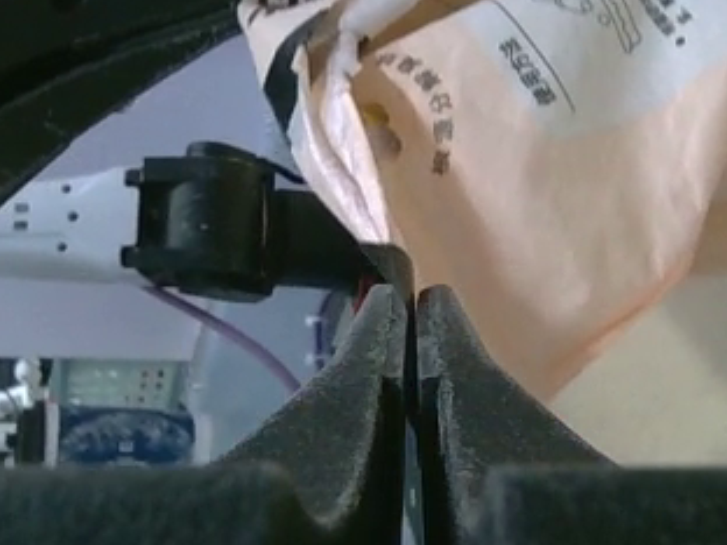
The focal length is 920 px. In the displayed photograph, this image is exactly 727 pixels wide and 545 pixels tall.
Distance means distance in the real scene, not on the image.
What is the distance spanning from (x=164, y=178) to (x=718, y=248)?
0.367 metres

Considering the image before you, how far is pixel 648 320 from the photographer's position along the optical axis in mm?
352

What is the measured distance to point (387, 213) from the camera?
168mm

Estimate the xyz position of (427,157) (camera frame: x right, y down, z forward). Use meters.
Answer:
(0.012, -0.022, 0.174)

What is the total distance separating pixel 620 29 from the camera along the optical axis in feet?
0.599

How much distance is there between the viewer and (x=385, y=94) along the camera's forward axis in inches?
6.92

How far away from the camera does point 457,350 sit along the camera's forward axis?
0.112m

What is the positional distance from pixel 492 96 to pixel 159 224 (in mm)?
382

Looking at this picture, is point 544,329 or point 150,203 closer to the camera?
point 544,329

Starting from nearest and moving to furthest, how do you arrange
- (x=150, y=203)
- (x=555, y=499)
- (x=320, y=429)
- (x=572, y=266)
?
(x=555, y=499)
(x=320, y=429)
(x=572, y=266)
(x=150, y=203)

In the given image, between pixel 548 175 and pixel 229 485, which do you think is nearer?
pixel 229 485

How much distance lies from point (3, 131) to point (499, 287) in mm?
142

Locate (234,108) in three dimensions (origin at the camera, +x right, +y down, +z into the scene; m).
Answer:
(-0.119, -0.154, 0.851)

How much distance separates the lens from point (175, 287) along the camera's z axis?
1.779ft

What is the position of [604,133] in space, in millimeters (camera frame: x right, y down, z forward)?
(48, -28, 177)

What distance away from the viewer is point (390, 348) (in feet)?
0.374

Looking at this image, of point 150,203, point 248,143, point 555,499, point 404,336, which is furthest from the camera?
point 248,143

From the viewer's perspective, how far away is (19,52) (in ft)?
0.776

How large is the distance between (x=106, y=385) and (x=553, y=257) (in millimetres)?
1200

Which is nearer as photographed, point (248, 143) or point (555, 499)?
point (555, 499)

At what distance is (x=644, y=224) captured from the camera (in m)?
0.176

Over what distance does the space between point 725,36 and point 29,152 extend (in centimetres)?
17.7
